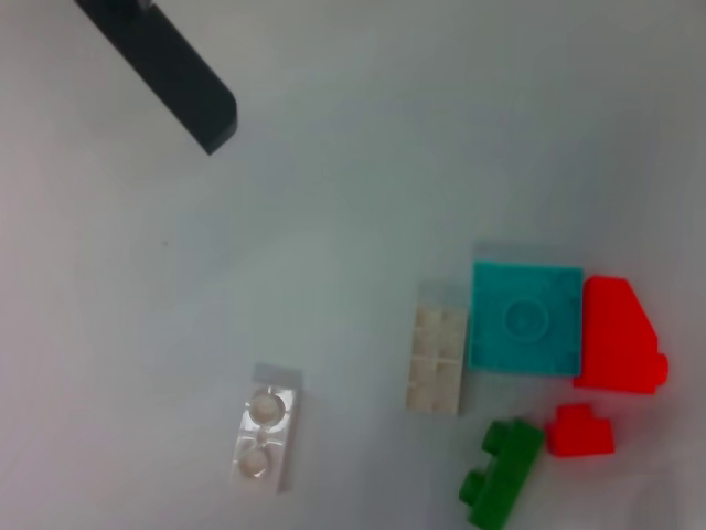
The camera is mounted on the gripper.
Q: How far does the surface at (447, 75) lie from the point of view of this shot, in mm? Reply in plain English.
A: Around 217mm.
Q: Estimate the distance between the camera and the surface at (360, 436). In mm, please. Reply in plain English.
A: The depth is 201mm.
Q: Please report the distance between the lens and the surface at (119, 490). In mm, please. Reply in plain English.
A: Looks like 206mm.
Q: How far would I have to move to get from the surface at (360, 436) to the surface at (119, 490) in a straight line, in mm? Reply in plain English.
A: Straight line: 76mm.
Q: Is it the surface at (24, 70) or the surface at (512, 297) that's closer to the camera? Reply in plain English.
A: That would be the surface at (512, 297).
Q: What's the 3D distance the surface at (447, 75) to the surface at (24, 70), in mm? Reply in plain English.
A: Somewhere around 146mm.
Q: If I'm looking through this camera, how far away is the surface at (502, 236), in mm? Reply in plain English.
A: I'd say 206mm.
